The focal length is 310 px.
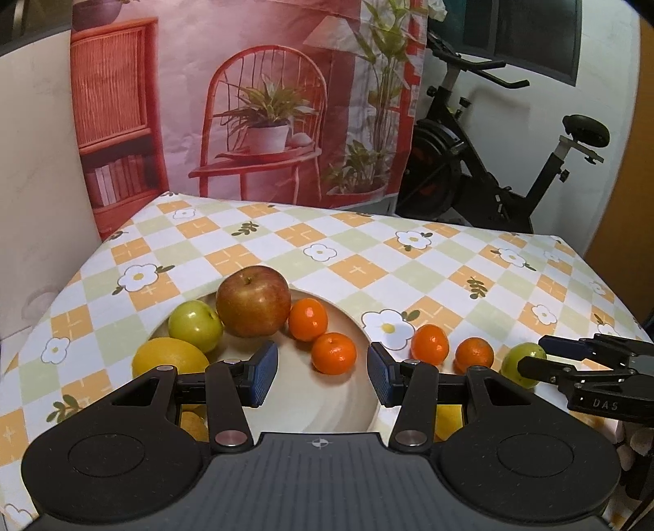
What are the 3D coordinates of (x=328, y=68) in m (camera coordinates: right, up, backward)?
(0.023, 0.659, -0.803)

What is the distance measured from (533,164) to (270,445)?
1575 millimetres

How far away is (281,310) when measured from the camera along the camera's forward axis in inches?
9.89

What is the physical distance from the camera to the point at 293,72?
0.745 m

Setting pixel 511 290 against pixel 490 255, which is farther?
pixel 490 255

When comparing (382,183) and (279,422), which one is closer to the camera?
(279,422)

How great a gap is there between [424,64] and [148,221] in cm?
136.0

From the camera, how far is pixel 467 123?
4.342 feet

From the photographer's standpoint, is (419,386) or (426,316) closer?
(419,386)

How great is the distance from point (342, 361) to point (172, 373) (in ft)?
0.530

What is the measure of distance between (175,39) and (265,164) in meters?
0.468

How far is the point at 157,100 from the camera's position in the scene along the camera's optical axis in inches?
21.98

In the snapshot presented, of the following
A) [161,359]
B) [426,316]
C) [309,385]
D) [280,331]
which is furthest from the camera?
[426,316]

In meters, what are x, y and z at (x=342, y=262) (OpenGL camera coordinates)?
(0.027, 0.018, -0.389)

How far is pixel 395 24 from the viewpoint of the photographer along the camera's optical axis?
83.1 cm

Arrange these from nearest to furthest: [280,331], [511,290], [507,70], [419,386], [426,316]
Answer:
[419,386], [280,331], [426,316], [511,290], [507,70]

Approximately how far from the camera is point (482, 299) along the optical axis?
0.349m

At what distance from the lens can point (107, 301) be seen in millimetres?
289

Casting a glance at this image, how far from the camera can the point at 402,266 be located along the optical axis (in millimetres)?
393

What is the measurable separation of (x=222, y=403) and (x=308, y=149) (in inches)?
38.44

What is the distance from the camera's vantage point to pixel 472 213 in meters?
1.258

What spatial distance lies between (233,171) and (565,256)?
0.867 m

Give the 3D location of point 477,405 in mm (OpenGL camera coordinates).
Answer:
(41, -34, -68)
